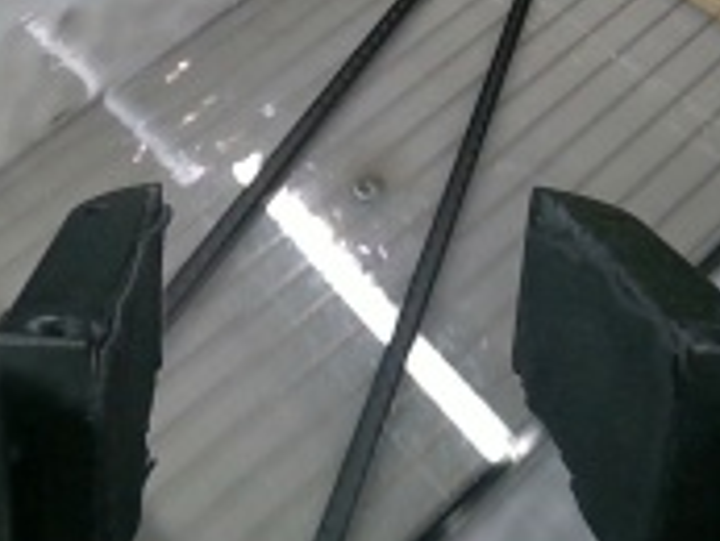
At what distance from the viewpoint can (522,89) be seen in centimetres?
25.1

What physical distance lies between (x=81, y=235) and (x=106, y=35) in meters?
0.165

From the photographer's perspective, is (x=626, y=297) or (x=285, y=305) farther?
(x=285, y=305)

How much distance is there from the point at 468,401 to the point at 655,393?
0.458ft

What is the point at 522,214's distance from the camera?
236mm

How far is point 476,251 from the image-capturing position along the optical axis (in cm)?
23.1

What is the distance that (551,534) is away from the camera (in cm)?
20.4

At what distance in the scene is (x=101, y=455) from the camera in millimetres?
72

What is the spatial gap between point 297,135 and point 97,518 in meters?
0.179

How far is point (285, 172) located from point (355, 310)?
4.3 cm

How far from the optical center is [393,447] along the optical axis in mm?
211

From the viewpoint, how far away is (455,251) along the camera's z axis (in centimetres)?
23.1

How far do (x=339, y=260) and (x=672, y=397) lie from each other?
0.158m

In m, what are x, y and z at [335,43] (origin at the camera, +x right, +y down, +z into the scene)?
(-0.008, -0.066, 0.257)

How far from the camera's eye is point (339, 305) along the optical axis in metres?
0.224

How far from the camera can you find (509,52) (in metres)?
0.254

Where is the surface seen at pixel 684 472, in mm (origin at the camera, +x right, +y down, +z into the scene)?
(25, 16, 77)

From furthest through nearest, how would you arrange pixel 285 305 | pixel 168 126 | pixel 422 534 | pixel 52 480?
1. pixel 168 126
2. pixel 285 305
3. pixel 422 534
4. pixel 52 480

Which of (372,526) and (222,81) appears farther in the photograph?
(222,81)

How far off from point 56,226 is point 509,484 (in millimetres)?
129

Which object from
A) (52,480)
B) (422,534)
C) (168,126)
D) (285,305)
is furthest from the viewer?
(168,126)

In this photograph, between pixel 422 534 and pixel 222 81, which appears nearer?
pixel 422 534

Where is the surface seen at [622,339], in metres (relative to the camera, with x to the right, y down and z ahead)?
(0.023, 0.006, 0.083)
